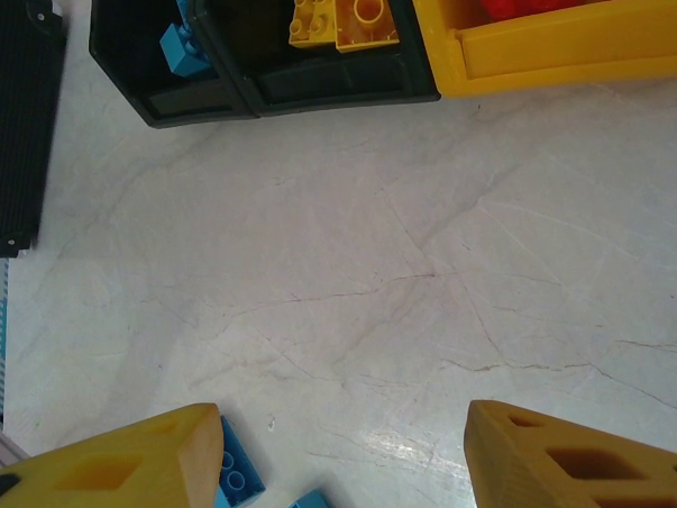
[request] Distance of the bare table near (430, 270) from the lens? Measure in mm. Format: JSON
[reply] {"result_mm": 237}
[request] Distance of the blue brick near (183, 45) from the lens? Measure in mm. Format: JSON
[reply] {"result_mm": 316}
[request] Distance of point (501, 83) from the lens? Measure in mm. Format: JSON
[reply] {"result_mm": 185}
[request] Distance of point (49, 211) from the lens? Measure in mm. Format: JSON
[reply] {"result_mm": 524}
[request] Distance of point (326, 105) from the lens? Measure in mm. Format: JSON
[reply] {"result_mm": 241}
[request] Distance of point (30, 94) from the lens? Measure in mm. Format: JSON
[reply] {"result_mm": 487}
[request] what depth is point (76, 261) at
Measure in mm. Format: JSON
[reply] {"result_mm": 479}
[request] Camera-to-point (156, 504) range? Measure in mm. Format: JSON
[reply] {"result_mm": 61}
